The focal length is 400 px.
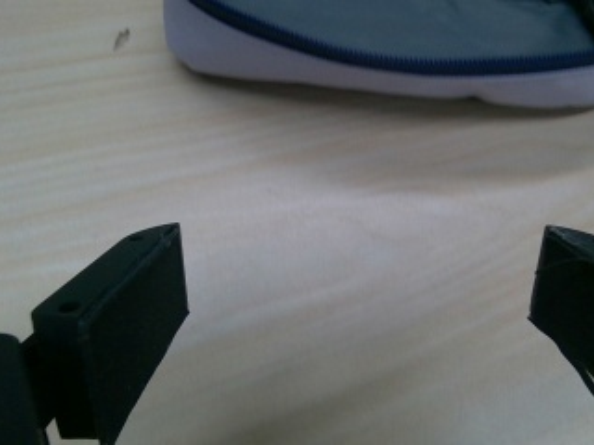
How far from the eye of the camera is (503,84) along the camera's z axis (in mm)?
162

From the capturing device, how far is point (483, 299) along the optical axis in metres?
0.141

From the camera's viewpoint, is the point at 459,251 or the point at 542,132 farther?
the point at 542,132

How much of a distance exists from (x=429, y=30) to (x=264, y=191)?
13.5cm

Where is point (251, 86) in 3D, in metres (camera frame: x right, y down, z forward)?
(-0.021, -0.064, 0.190)

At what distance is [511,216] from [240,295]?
111 mm

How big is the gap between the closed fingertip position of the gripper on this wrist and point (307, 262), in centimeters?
3.8

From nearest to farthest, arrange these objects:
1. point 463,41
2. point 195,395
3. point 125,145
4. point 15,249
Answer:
point 195,395 → point 15,249 → point 125,145 → point 463,41

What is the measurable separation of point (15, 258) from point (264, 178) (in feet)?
0.305

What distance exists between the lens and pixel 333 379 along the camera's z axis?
5.07 inches

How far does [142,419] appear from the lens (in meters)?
0.124

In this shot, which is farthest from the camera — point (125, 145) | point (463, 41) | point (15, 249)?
point (463, 41)

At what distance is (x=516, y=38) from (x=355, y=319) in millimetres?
182

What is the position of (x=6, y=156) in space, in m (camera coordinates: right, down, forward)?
(-0.117, -0.027, 0.169)

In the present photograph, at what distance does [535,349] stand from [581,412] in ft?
0.074

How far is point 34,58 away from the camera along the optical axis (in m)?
0.196

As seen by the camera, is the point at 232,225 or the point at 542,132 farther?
the point at 542,132

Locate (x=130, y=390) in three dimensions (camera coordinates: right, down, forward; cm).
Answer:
(-2.9, 3.0, 7.3)

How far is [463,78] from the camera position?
0.156 m

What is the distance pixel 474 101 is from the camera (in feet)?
0.615

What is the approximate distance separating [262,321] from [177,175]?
0.070 meters

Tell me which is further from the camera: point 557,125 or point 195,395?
point 557,125

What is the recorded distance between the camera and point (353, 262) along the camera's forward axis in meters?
0.148

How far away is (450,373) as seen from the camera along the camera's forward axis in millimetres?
129

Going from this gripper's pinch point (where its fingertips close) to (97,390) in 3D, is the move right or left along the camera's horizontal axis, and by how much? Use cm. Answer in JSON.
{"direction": "left", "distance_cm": 4.8}

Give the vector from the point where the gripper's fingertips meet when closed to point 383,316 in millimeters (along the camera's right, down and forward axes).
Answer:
(13, 25, 26)

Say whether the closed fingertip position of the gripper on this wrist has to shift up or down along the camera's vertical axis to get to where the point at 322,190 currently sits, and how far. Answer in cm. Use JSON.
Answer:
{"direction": "up", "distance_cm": 2.1}
